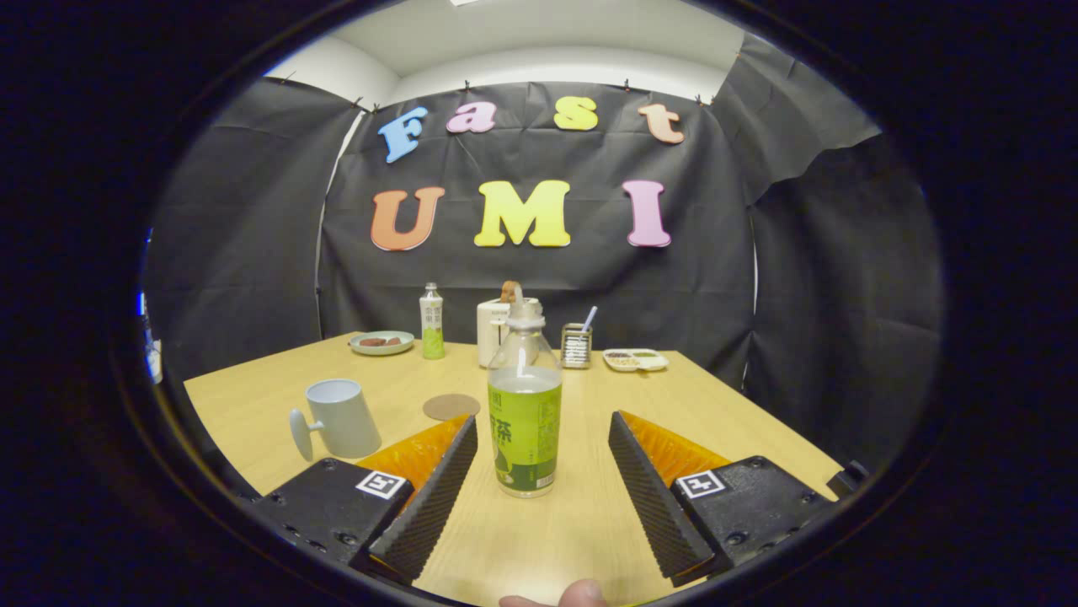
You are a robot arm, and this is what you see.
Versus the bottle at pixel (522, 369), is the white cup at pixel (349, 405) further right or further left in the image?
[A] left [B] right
A

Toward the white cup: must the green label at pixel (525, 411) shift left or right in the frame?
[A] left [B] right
A

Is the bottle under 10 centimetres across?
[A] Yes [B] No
A

